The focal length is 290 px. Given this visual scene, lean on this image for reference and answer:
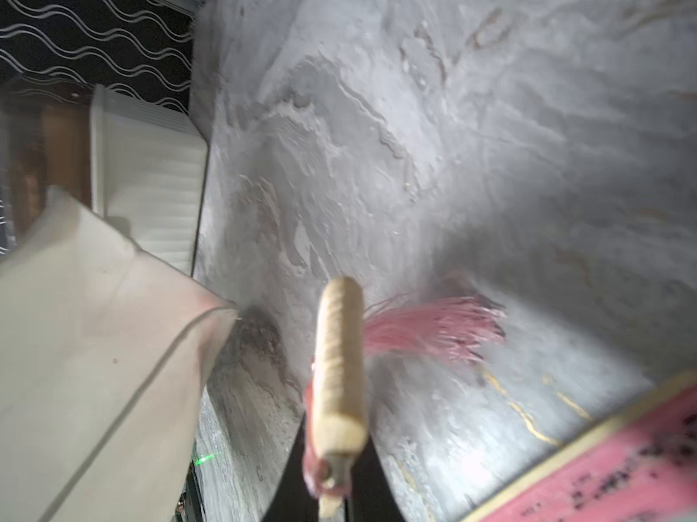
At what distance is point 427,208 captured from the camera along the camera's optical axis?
0.450 ft

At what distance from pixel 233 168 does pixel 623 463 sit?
1.181 feet

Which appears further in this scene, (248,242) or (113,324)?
(248,242)

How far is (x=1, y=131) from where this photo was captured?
0.326 metres

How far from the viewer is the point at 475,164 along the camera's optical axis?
0.393 feet

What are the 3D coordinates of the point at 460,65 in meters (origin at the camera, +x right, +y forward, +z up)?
(0.047, 0.124, 0.077)

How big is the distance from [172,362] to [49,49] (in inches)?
23.12

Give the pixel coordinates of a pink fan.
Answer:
[339,361]

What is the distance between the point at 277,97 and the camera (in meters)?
0.250

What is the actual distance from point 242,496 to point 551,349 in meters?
0.360

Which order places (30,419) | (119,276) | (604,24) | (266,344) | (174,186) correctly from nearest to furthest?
(604,24)
(30,419)
(119,276)
(266,344)
(174,186)

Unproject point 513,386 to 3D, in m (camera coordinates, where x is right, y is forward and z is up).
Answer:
(0.061, 0.111, -0.043)

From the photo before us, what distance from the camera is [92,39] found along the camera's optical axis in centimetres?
47.1

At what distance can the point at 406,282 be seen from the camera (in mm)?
147

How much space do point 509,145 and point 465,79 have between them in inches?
1.35

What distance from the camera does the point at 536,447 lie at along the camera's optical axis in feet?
0.346

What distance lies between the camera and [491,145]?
4.54 inches

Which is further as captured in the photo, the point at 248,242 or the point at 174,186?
the point at 174,186
